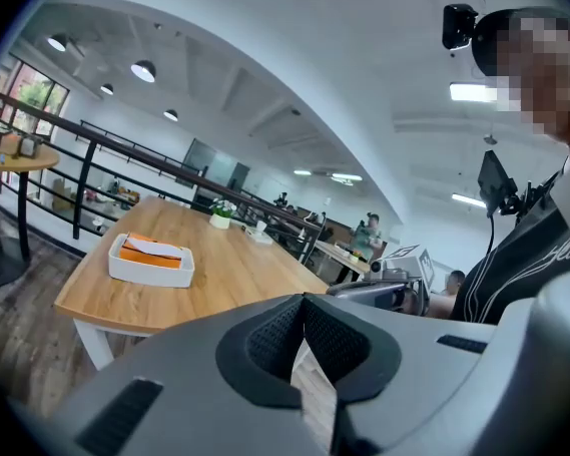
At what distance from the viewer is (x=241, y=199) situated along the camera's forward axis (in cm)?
144.9

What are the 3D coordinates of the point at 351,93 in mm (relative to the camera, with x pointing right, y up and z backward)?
(966, 2034, -1669)

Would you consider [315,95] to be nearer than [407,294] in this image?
No

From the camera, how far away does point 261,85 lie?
118.58 inches

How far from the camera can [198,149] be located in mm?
5622

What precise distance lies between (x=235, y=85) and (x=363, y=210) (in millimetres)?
5928

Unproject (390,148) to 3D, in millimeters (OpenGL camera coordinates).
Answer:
(2228, 1686, -2543)

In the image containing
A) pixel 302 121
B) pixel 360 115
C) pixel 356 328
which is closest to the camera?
pixel 356 328

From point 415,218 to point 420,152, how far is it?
226.3 cm

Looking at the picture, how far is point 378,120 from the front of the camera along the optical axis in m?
2.09

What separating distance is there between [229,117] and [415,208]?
782.8 centimetres

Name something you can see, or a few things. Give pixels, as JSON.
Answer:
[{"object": "holder", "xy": [151, 260]}]

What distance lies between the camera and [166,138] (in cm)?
470.5

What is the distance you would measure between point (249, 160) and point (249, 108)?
2411mm

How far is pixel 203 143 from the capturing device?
5.61 meters

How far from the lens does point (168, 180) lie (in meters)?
5.05

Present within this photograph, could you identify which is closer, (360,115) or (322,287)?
(322,287)

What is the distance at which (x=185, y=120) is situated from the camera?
4.64 metres
